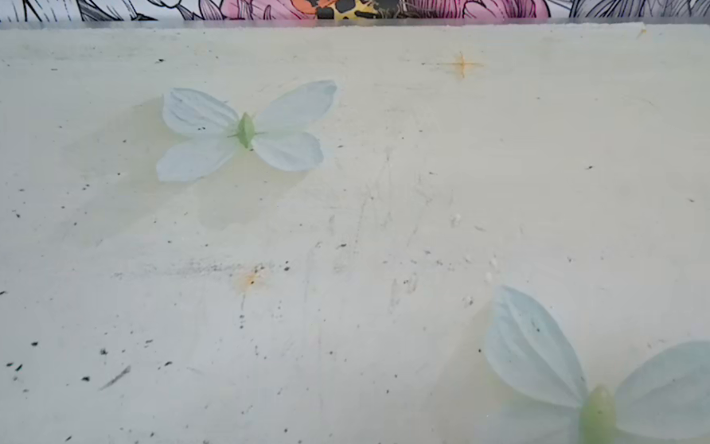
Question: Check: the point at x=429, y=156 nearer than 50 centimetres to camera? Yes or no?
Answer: Yes

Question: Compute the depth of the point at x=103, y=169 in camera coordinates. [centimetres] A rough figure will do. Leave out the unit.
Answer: 32

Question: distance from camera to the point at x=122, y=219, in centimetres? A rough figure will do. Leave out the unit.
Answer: 30

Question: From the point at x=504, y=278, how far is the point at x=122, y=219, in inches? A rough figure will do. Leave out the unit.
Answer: 7

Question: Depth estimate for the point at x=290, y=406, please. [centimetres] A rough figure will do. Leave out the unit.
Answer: 22

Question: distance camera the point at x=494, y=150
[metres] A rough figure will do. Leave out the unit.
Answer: 0.30

